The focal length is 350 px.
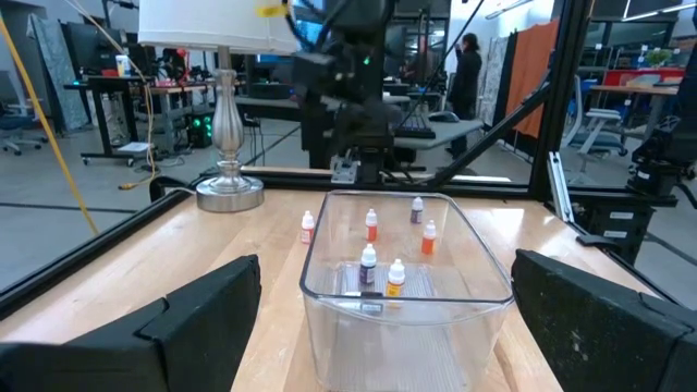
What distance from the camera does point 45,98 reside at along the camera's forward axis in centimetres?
433.2

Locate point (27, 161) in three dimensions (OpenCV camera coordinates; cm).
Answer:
(-381.1, -44.3, 410.5)

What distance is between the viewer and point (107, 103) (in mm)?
4013

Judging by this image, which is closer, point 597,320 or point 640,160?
point 597,320

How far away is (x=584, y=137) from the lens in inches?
159.76

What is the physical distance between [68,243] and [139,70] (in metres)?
2.173

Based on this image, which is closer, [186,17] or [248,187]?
[186,17]

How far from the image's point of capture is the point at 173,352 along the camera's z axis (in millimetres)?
63

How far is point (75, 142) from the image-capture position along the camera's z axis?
15.595 feet

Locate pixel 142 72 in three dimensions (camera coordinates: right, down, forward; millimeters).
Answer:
(-2172, -1317, 3623)

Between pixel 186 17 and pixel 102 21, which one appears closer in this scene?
pixel 186 17

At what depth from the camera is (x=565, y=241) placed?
0.555 meters

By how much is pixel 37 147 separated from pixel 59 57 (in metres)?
1.293

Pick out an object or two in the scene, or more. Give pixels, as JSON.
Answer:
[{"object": "tub", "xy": [326, 294]}]

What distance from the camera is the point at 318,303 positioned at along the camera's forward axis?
25.1 centimetres

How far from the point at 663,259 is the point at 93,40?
5.704 meters

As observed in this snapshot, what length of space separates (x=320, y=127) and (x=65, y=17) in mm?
4966

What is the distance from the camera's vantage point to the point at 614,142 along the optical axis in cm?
399.0
